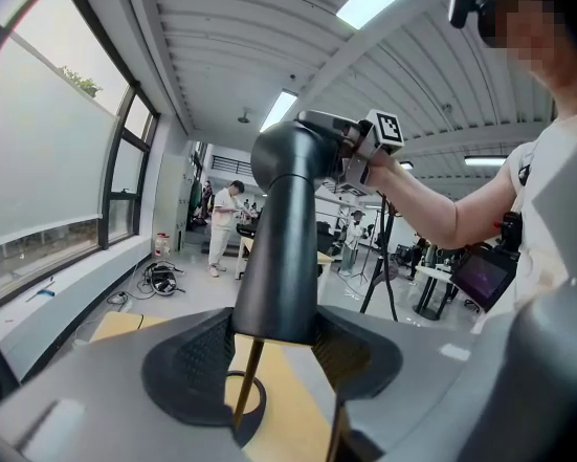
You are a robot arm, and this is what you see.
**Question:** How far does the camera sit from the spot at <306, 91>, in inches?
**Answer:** 66.1

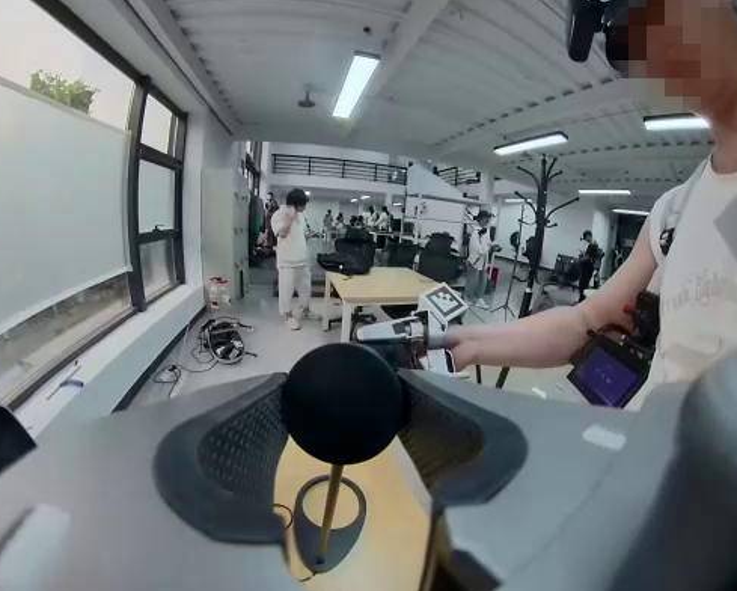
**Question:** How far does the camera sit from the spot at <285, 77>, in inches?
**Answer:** 69.1

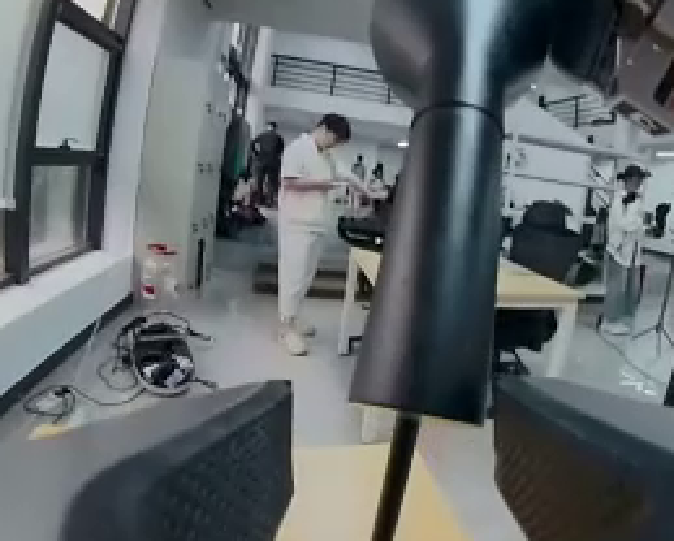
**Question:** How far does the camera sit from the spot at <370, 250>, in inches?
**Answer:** 89.9

